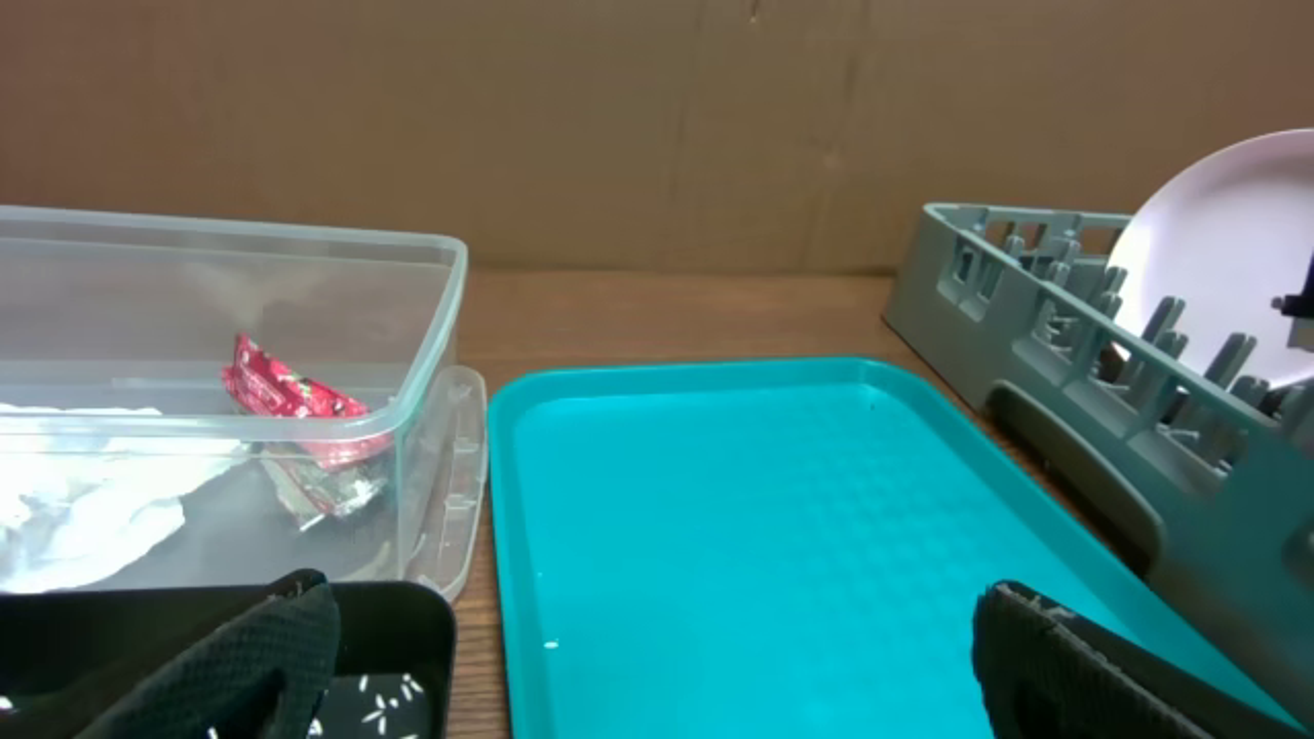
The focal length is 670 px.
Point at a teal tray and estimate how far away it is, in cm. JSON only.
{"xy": [764, 516], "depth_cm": 35.4}
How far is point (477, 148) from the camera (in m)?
0.550
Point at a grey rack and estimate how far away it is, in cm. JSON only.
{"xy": [1187, 462], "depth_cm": 33.9}
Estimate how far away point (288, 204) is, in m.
0.547
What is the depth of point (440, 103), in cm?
52.7
